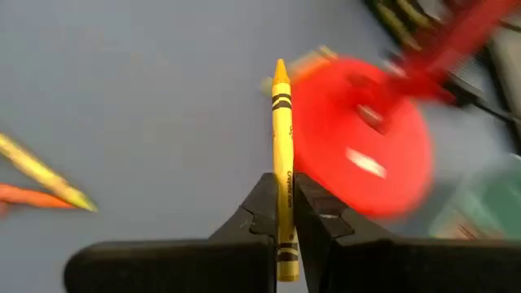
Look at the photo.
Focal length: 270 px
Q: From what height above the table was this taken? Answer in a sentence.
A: The camera is 19.3 cm above the table.
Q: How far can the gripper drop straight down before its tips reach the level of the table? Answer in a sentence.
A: The tool tip's height over the table is 9.3 cm.
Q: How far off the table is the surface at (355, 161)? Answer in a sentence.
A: Relative to the table, the height of the surface at (355, 161) is 2.6 cm.
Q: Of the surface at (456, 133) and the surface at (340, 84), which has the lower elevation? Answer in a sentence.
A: The one that's lower is the surface at (456, 133).
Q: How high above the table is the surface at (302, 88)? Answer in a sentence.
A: The surface at (302, 88) is 2.5 cm above the table.
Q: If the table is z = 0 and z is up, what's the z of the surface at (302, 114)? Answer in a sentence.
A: Relative to the table, the height of the surface at (302, 114) is 2.5 cm.
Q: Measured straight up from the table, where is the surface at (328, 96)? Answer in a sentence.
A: Measured up from the table, the surface at (328, 96) is at 2.6 cm.
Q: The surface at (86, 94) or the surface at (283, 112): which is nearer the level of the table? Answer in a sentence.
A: The one that's lower is the surface at (86, 94).
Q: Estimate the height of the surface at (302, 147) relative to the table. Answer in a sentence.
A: The surface at (302, 147) is 2.5 cm above the table.
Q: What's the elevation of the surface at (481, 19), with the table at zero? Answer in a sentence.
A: Relative to the table, the height of the surface at (481, 19) is 12.8 cm.
